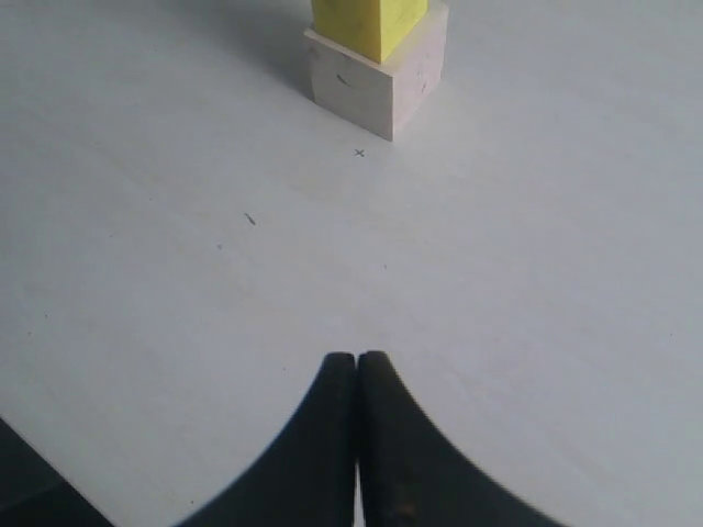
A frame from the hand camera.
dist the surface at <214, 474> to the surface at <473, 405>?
Roughly 6.9 in
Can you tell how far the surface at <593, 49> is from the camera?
Roughly 19.0 in
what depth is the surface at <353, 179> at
Roughly 17.5 in
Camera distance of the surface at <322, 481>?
Roughly 2.7 in
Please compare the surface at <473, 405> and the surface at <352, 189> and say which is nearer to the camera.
The surface at <473, 405>
